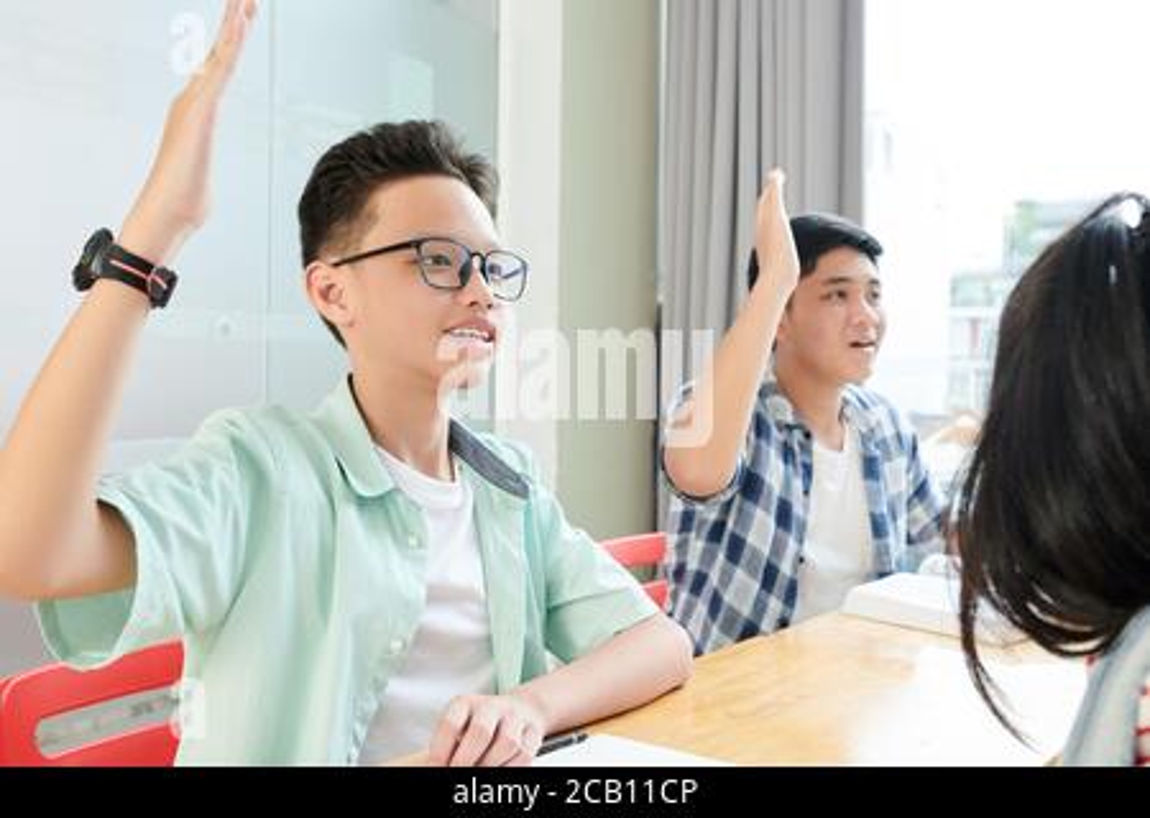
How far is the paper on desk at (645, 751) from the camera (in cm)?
88.4
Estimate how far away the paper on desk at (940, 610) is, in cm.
141.9
